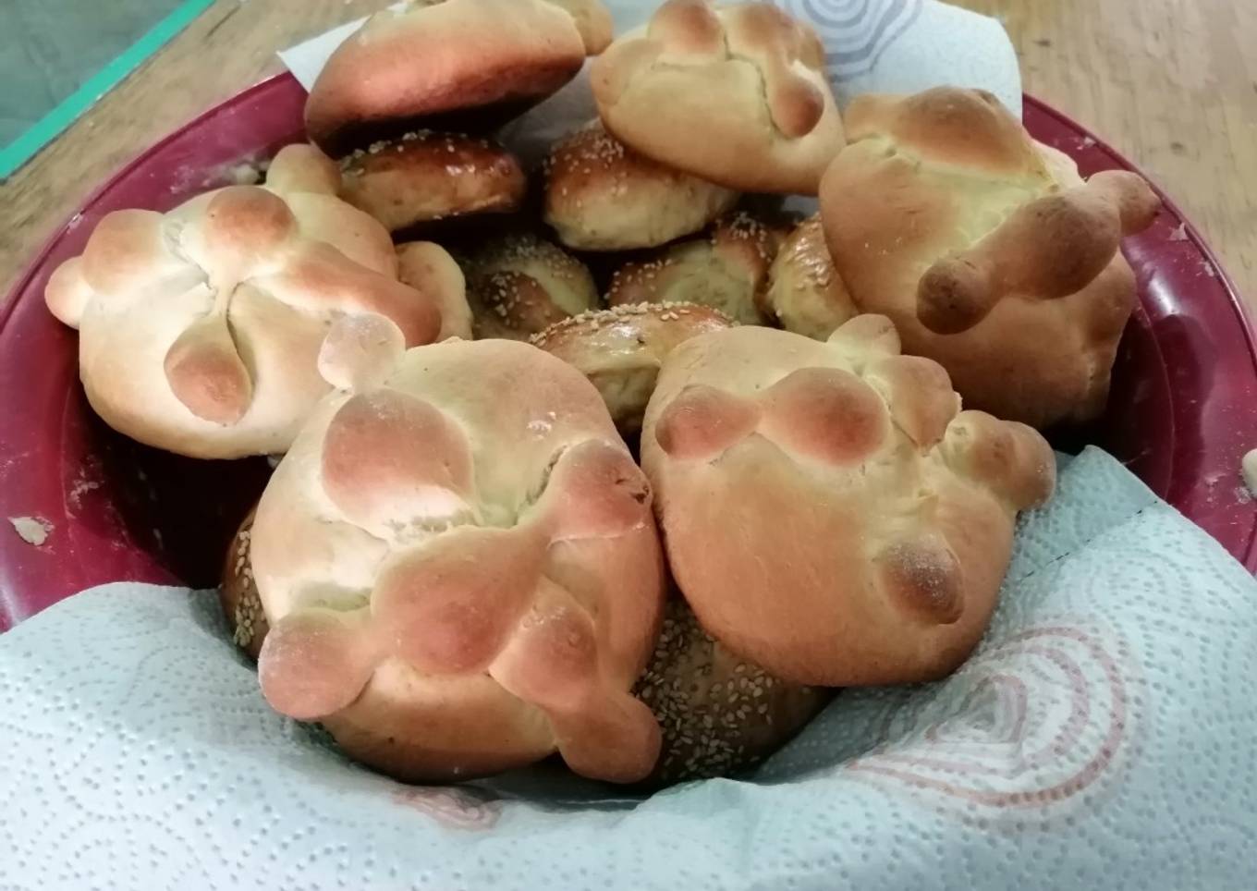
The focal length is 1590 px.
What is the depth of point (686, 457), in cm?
41.1
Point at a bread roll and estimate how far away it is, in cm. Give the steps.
Location: (463, 570)
Edge pixels: (406, 356), (512, 767)
Span in pixels = sqrt((512 - 406)**2 + (767 - 356)**2) = 424 px
Physical span ~ 10.5 cm
Distance from the camera = focal length * physical span / span in pixels = 1590 * 10.5 / 424 = 39.4 cm
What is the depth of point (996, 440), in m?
0.431
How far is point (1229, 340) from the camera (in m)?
0.497
